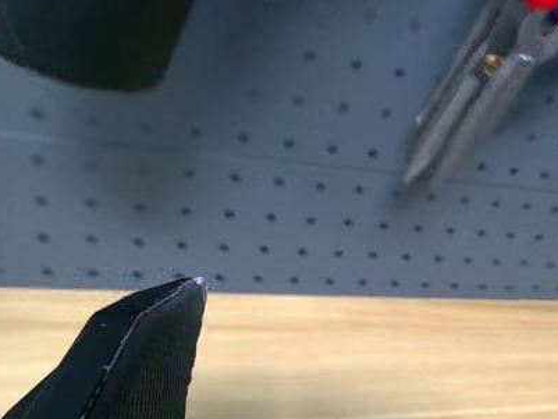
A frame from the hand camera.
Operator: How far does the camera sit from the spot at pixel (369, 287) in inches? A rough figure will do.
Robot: Roughly 15 in
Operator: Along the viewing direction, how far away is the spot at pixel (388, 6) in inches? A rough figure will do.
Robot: Roughly 10 in
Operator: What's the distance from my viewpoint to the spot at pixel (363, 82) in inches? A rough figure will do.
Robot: Roughly 11 in
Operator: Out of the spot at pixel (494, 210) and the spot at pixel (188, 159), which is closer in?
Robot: The spot at pixel (188, 159)
